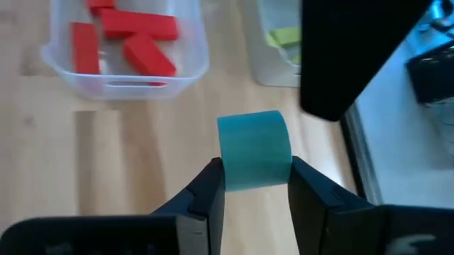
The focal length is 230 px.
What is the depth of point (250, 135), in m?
0.10
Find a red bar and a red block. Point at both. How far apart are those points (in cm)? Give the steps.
Red bar: pixel (144, 55), depth ~ 26.4 cm
Red block: pixel (123, 23), depth ~ 27.3 cm
Gap in the image plane ~ 5.1 cm
Depth gap = 27.3 - 26.4 = 0.9 cm
Total distance = sqrt(gap in the image plane**2 + depth gap**2) = sqrt(5.1**2 + 0.9**2) = 5.2 cm
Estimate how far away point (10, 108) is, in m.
0.22
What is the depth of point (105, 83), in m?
0.21
